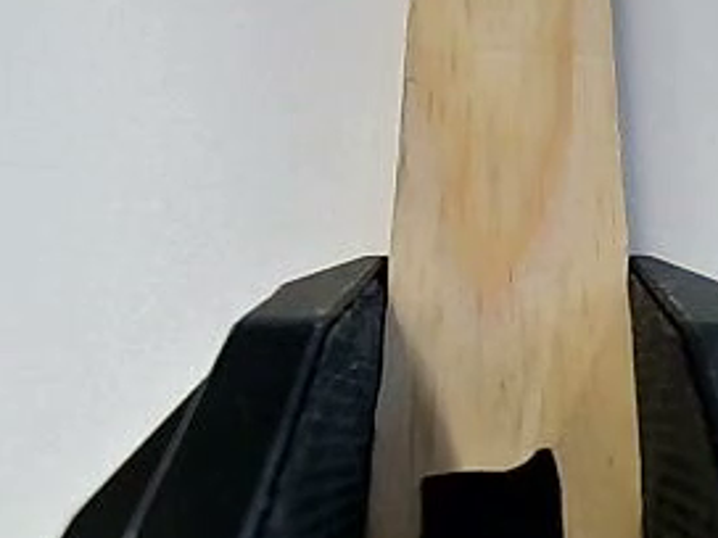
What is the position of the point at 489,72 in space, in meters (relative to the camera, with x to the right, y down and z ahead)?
(0.017, -0.026, 0.104)

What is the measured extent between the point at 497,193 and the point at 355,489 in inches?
1.51

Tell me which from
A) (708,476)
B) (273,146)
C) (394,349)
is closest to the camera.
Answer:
(708,476)

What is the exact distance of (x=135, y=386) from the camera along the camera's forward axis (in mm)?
114

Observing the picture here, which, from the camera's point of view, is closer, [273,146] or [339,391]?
[339,391]

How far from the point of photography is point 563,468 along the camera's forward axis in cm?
8.3

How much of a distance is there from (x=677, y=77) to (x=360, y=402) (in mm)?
68

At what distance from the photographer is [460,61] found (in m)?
0.106

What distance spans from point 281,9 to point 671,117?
64 mm

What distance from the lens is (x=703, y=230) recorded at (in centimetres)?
10.4

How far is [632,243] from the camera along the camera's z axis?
10.5cm

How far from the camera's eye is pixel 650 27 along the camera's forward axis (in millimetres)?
116

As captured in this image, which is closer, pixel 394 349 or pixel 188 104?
pixel 394 349

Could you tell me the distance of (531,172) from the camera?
98mm

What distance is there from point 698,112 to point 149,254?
8.1 cm

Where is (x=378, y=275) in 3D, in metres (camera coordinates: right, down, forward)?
(0.002, 0.001, 0.096)

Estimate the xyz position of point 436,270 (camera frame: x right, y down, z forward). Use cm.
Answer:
(0.9, 0.0, 9.5)

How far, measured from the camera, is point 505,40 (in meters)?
0.105

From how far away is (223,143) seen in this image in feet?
0.409

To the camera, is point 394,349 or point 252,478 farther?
point 394,349

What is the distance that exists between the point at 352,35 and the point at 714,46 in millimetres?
57

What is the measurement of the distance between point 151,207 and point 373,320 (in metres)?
0.045

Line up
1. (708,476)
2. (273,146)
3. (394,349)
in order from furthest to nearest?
(273,146) → (394,349) → (708,476)
